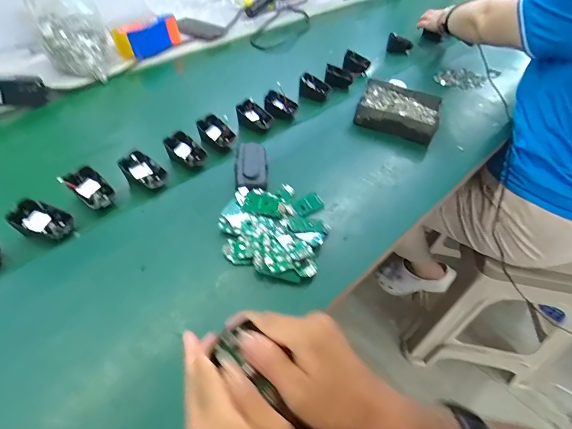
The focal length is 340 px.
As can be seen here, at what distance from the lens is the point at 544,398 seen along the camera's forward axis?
1.067 meters

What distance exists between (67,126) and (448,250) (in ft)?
4.075

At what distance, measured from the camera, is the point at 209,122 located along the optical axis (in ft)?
2.070

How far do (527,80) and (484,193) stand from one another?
24.0cm

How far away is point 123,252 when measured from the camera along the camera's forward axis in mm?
504

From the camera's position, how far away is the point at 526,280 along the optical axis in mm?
790

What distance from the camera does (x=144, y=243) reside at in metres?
0.513

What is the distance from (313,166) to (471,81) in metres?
0.568

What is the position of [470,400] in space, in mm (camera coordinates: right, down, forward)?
(555, 559, 1037)

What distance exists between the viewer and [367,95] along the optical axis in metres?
0.735

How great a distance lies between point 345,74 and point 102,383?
2.470 feet

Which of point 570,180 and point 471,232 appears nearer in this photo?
point 570,180

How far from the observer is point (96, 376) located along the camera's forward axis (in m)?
0.364

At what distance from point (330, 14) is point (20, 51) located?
88.3 cm

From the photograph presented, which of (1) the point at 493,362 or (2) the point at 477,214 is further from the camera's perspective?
(1) the point at 493,362

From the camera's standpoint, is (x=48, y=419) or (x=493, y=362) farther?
(x=493, y=362)

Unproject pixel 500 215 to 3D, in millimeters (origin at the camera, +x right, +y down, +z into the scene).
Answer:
(461, 3, 742)

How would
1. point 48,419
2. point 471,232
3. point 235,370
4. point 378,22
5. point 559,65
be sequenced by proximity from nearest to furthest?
point 235,370, point 48,419, point 559,65, point 471,232, point 378,22

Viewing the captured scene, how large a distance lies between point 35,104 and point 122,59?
9.67 inches

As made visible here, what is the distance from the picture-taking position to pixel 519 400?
1041 millimetres

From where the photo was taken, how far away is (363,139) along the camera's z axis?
669 mm

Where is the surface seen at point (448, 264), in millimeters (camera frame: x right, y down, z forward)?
(515, 159, 1089)

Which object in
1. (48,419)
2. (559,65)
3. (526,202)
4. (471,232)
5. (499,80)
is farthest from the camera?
(499,80)
